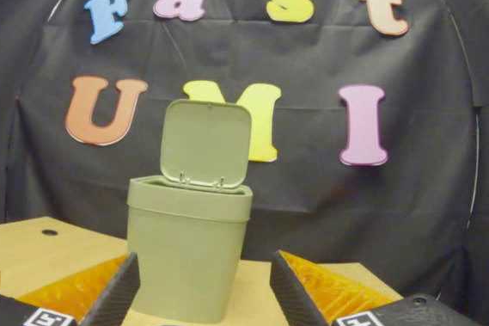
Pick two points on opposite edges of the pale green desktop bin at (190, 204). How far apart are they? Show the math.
Actual size: about 19.1 cm
Opposite edges: (127, 202), (249, 218)
Size in pixels = sqrt((249 - 127)^2 + (218 - 202)^2) = 123 px
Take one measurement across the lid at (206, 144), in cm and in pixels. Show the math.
Actual size: about 19.1 cm
Opposite edges: (161, 140), (248, 148)
Size in pixels = sqrt((248 - 161)^2 + (148 - 140)^2) = 87 px
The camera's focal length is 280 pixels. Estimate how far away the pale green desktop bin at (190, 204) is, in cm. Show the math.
Depth = focal length * actual size / size in pixels = 280 * 19.1 / 123 = 43.5 cm
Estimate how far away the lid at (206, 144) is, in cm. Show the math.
Depth = focal length * actual size / size in pixels = 280 * 19.1 / 87 = 61.5 cm
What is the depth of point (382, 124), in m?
0.778
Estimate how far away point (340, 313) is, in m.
0.079
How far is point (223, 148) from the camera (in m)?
0.589
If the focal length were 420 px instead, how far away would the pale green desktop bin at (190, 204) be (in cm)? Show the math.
Depth = focal length * actual size / size in pixels = 420 * 19.1 / 123 = 65.2 cm
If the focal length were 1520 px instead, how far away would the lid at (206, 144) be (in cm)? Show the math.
Depth = focal length * actual size / size in pixels = 1520 * 19.1 / 87 = 333.7 cm
